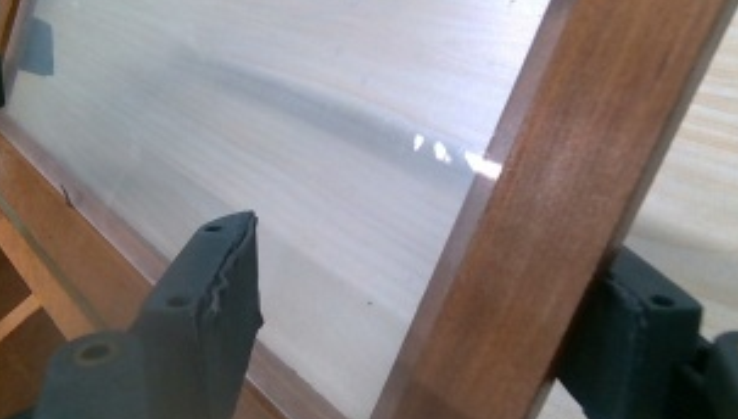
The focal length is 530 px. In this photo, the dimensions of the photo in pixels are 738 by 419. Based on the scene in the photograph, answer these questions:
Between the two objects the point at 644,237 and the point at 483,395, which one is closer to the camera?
the point at 483,395

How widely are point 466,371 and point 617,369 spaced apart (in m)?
0.020

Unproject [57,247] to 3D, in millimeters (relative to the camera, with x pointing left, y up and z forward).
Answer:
(94, -11, 156)

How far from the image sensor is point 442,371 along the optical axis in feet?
0.251

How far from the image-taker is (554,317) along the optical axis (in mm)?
73

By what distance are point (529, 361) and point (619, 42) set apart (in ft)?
0.146

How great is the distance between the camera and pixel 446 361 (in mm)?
77

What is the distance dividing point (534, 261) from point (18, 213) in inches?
6.80

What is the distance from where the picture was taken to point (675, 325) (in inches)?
2.62

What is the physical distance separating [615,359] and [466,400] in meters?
0.020

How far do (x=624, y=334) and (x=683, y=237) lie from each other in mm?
118

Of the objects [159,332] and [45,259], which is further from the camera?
[45,259]

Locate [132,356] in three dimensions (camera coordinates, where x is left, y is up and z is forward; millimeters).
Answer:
(28, -17, 61)

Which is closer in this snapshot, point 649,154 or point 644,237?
point 649,154

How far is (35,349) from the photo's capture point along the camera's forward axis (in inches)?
5.61

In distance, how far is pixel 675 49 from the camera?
0.224 feet

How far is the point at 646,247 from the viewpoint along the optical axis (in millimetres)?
167

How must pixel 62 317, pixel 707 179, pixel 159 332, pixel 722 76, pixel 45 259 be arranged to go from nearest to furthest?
pixel 159 332 < pixel 62 317 < pixel 45 259 < pixel 707 179 < pixel 722 76

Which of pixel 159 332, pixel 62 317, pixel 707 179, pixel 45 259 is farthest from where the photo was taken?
pixel 707 179

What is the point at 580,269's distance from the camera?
7.2cm

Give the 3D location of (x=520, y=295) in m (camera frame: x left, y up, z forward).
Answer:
(-0.021, -0.012, 0.076)

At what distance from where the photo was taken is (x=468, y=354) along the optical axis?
7.6 cm

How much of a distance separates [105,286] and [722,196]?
0.186m
